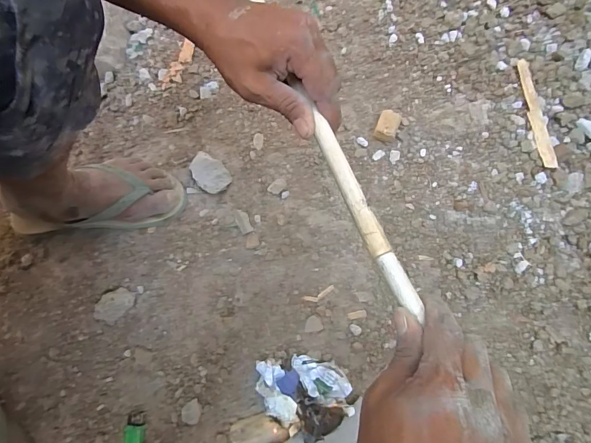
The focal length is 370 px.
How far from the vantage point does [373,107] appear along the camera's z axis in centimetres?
67.4

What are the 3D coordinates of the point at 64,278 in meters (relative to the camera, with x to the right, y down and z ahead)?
(-0.368, 0.091, 0.596)

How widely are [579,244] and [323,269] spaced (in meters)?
0.407

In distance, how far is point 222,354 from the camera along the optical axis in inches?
21.86

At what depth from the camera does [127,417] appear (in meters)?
0.540

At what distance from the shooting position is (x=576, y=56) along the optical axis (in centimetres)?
66.0

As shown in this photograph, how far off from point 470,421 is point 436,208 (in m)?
0.449

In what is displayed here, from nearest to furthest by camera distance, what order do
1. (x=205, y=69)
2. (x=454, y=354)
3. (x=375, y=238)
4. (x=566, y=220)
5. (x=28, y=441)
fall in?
(x=454, y=354)
(x=375, y=238)
(x=28, y=441)
(x=566, y=220)
(x=205, y=69)

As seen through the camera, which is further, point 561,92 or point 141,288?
point 561,92

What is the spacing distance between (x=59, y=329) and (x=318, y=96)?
53.4 centimetres

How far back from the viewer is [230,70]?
0.983 ft

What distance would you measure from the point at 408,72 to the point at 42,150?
601 millimetres

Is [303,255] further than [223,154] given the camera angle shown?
No

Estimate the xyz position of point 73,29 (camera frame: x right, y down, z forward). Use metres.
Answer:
(-0.148, -0.128, 0.250)

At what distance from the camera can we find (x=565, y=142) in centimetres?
63.1

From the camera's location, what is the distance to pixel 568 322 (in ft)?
1.847

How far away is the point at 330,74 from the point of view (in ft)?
1.052

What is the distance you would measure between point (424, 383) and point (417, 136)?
1.701 feet

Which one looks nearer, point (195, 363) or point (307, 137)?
point (307, 137)

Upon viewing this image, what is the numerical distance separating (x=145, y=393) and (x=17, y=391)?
0.193 metres

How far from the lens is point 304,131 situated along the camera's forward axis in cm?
32.1

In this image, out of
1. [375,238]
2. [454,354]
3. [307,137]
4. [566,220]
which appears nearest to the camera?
[454,354]

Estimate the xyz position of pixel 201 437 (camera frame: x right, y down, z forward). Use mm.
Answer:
(-132, 302, 525)
